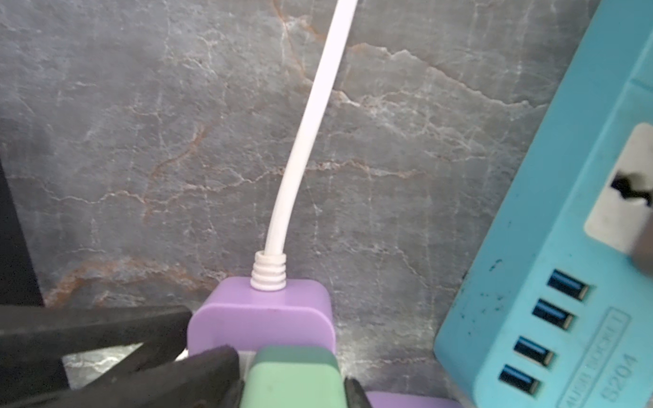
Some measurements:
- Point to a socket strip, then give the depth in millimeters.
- x=260, y=318, 100 millimeters
